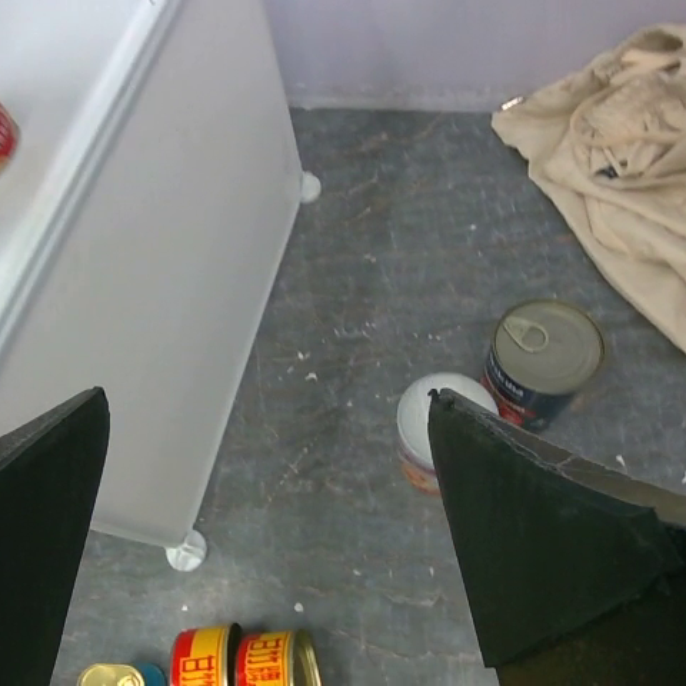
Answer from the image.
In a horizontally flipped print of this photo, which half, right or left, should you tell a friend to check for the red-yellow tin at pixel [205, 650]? Right
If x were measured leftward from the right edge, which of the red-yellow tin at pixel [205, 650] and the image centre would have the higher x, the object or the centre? The object
